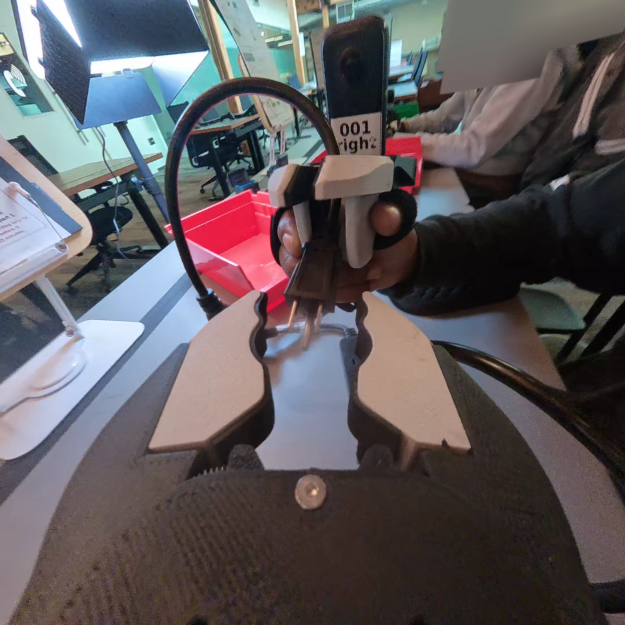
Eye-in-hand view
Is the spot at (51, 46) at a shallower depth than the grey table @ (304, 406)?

Nope.

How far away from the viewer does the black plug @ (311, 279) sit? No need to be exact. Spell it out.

Thirteen centimetres.

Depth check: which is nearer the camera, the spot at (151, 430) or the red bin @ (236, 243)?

The spot at (151, 430).

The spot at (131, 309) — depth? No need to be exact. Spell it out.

Fifty-one centimetres.

